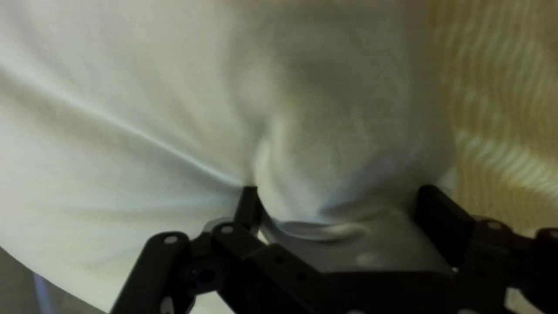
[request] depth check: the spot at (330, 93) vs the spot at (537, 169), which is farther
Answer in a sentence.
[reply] Comparing how far the spot at (330, 93) and the spot at (537, 169) are from the camera, the farther is the spot at (537, 169).
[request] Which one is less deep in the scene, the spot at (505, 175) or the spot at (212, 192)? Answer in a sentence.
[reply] From the camera's viewpoint, the closer of the spot at (505, 175) and the spot at (212, 192) is the spot at (212, 192).
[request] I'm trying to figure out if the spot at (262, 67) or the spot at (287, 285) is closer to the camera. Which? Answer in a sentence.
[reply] Of the spot at (262, 67) and the spot at (287, 285), the lower depth value goes to the spot at (287, 285).
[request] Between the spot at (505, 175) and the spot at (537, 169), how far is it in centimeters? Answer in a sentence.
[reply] Measured point to point, the spot at (537, 169) and the spot at (505, 175) are 2cm apart.
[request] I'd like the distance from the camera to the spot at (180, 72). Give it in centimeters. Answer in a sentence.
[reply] From the lens, the spot at (180, 72) is about 14cm away.
